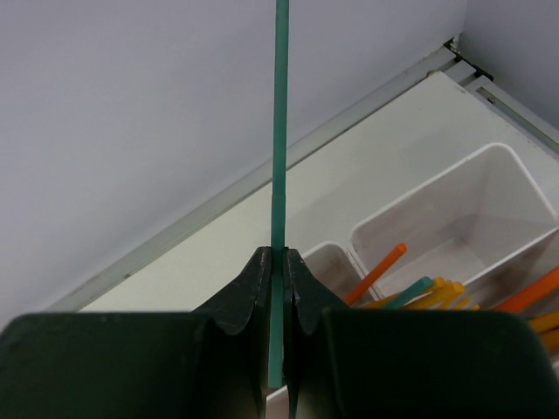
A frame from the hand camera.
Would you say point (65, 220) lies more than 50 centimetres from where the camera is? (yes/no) no
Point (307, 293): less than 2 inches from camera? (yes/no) no
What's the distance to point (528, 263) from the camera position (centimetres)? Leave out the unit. 20
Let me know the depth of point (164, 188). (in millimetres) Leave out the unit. 344
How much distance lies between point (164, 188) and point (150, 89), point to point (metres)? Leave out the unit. 0.11
